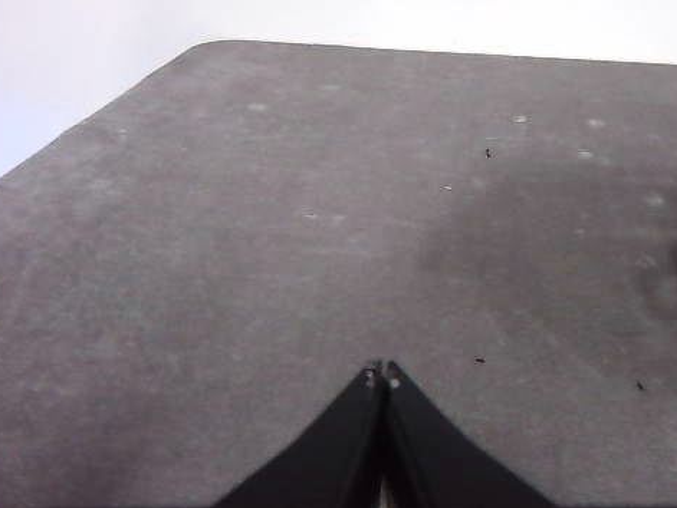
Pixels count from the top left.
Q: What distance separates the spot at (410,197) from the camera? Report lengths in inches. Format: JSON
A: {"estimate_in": 17.5}
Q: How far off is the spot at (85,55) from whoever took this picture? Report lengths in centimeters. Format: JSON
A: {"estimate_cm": 79.1}
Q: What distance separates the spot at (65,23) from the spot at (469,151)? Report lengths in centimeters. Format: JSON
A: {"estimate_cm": 52.5}
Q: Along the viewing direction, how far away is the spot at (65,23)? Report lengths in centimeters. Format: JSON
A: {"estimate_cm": 77.3}
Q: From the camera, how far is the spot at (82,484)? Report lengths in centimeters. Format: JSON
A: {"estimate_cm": 25.6}
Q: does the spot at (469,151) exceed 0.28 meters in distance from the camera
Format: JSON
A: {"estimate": true}
